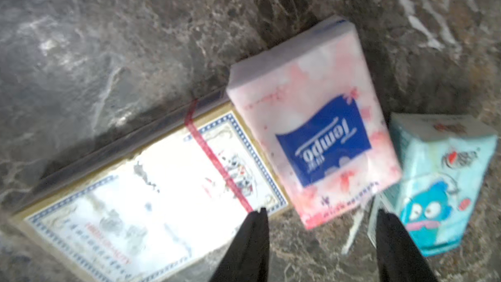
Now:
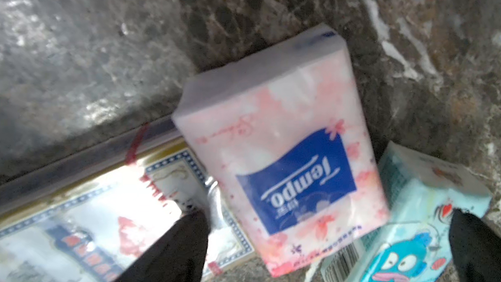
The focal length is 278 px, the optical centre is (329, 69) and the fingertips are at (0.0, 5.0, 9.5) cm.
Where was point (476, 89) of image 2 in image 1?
[491, 56]
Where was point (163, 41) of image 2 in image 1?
[240, 21]
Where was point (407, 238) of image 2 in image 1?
[424, 189]
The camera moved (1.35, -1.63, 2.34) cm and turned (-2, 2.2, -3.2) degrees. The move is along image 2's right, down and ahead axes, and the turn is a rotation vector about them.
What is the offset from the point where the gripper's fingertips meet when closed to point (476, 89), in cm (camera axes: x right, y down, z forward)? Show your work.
Same point in image 1: (491, 56)
Lens distortion: small, but non-square pixels can throw off triangulation
Depth by eye ≈ 13.7 cm
Right of the camera = (x - centre x) × depth / focal length = (476 - 329) × 13.7 / 278 = 7.2 cm
Down from the camera = (y - centre y) × depth / focal length = (89 - 69) × 13.7 / 278 = 1.0 cm
From the fingertips = (right, down, depth) - fingertips = (7.2, 1.0, 13.7) - (0.0, 5.0, 9.5) = (7.2, -4.0, 4.2) cm
Between the fingers? no
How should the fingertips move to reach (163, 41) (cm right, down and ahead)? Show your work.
Same point in image 1: (240, 21)
Lens distortion: small
Corrected for the turn = (240, 21) rotated by (2, -2.2, 3.2) degrees = (231, 5)
Parallax in x = 231 - 163 = 68 px
Pixels from centre = 231 - 329 = -98 px
Depth = (focal length × move right - pixels from centre × move ahead) / parallax = (278 × 1.35 - (-98) × 2.34) / 68 = (375.3 - (-229.32)) / 68 = 604.62 / 68 = 8.9 cm
Right of the camera = (x - centre x) × depth / focal length = (163 - 329) × 8.9 / 278 = -5.3 cm
Down from the camera = (y - centre y) × depth / focal length = (41 - 69) × 8.9 / 278 = -0.9 cm
From the fingertips = (right, down, depth) - fingertips = (-5.3, -0.9, 8.9) - (0.0, 5.0, 9.5) = (-5.3, -5.9, -0.6) cm
Between the fingers? no
